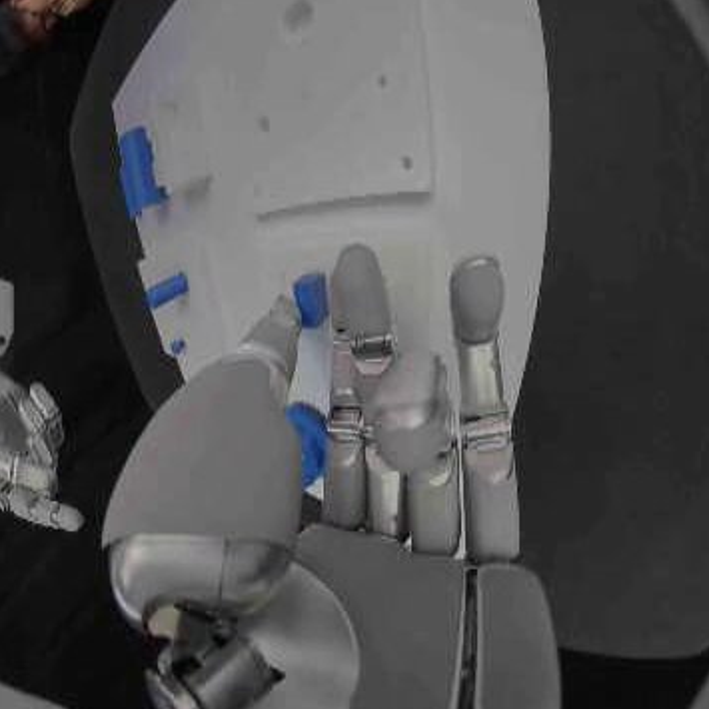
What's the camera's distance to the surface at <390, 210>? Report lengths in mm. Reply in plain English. In this image, the depth of the surface at <390, 210> is roughly 124mm.
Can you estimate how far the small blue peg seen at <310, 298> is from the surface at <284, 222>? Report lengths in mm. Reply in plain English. The vector from the surface at <284, 222> to the small blue peg seen at <310, 298> has a length of 48mm.
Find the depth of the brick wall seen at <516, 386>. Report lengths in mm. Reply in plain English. No brick wall in view, so I can't say.
